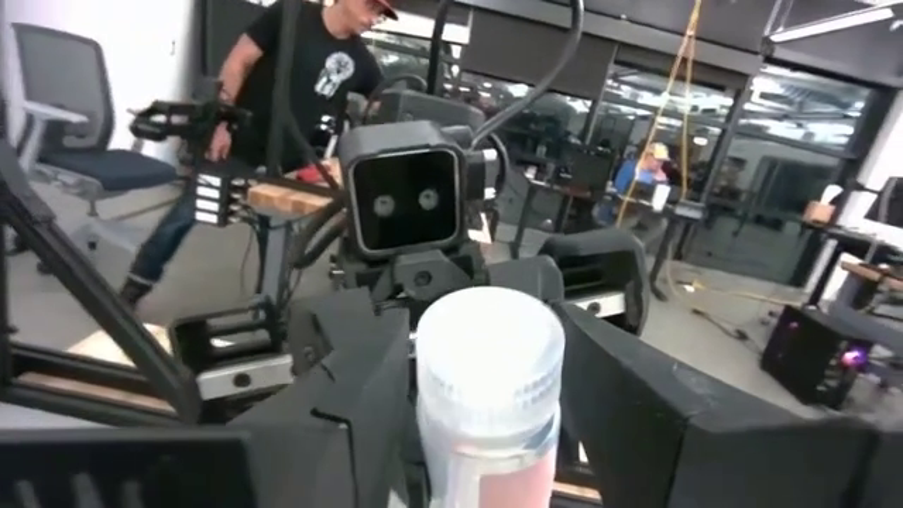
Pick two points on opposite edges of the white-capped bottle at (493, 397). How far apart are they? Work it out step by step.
Real size ~ 3.0 cm
Endpoints: (416, 397), (559, 397)
Apparent size = 559 - 416 = 143 px
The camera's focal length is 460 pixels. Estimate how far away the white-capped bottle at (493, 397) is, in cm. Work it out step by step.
Distance = focal length * real size / apparent size = 460 * 3.0 / 143 = 9.7 cm
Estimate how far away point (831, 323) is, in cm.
264.0
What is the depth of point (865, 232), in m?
3.055
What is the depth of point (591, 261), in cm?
19.6
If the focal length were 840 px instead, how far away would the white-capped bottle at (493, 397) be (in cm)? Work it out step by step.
Distance = focal length * real size / apparent size = 840 * 3.0 / 143 = 17.6 cm
